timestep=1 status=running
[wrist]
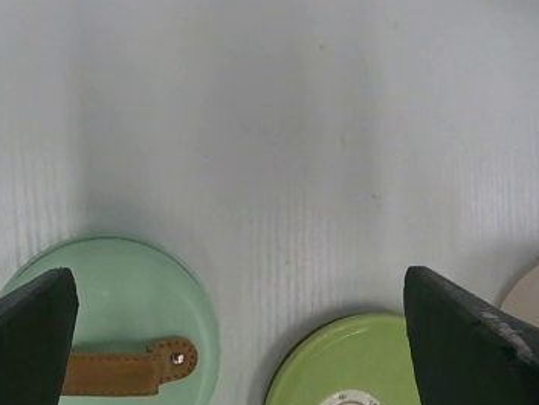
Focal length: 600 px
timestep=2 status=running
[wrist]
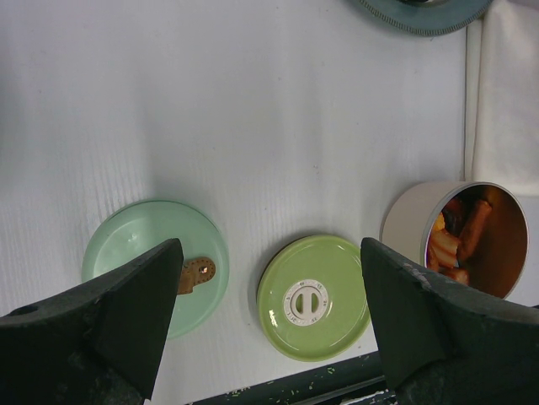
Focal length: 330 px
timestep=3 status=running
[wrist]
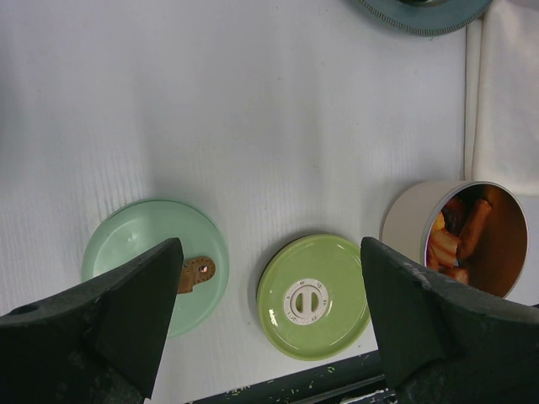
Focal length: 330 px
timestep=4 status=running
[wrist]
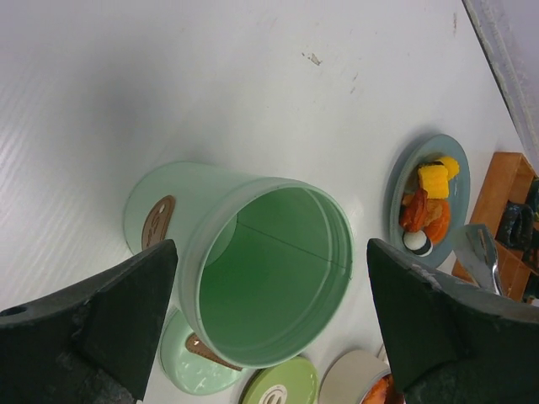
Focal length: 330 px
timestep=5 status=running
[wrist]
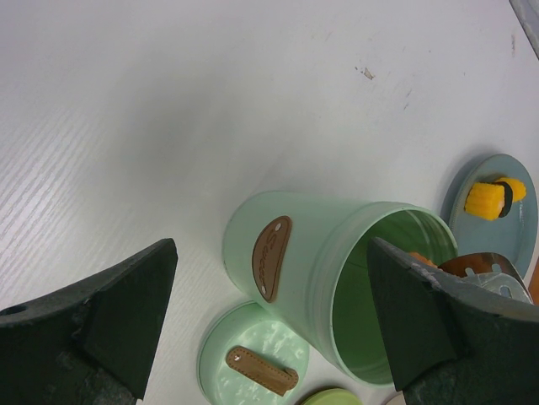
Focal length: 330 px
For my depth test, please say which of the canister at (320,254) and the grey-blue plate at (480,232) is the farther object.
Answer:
The grey-blue plate
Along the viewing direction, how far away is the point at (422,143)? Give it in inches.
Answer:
Approx. 15.8 inches
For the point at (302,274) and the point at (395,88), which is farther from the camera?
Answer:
The point at (395,88)
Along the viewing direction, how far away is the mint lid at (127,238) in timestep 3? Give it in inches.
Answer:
Approx. 9.1 inches
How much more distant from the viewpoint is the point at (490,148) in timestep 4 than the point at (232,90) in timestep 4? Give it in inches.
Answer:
Approx. 12.9 inches
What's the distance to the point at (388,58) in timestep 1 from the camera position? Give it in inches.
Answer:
Approx. 12.4 inches
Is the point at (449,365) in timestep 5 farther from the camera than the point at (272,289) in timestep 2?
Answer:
No
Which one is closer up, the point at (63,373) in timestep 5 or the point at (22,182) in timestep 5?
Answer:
The point at (63,373) in timestep 5
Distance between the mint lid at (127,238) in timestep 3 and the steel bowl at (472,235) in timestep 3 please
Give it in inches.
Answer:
Approx. 12.0 inches
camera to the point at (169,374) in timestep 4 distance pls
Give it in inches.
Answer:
Approx. 11.8 inches
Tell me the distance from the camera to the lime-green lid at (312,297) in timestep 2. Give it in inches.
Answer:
Approx. 11.5 inches
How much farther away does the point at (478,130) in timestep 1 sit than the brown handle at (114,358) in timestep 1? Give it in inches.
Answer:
Approx. 3.1 inches
